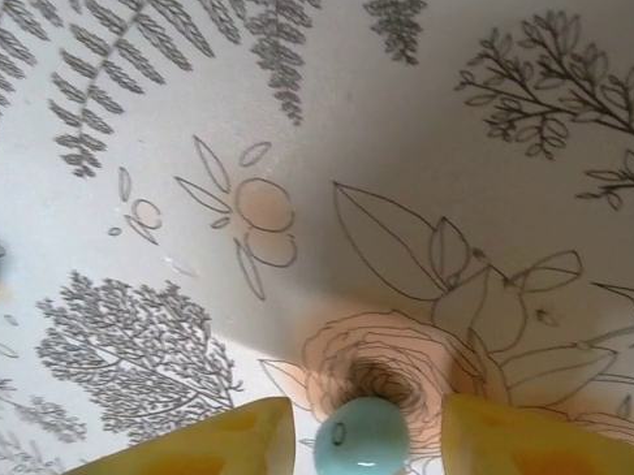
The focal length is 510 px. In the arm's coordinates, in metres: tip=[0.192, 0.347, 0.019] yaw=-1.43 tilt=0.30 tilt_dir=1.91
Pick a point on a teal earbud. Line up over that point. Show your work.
Teal earbud: at (361, 444)
Where the gripper would land: (368, 418)
Error right in the image ~ -0.001 m
Error up in the image ~ -0.004 m
Image right, in the arm's axes = (cos(yaw), sin(yaw)) = (cos(-1.43), sin(-1.43)) = (0.140, -0.990)
Image up, in the arm's axes = (-sin(yaw), cos(yaw)) = (0.990, 0.140)
Move = error right * image right + error up * image up = -0.001 * (0.140, -0.990) + (-0.004) * (0.990, 0.140) = (-0.004, 0.000) m
New position = tip + move = (0.192, 0.347) + (-0.004, 0.000) = (0.188, 0.347) m
Length of the move = sqrt((-0.004)**2 + 0.000**2) = 0.004 m
Lined up before the move (within 0.02 m)? 0.004 < 0.02, so yes
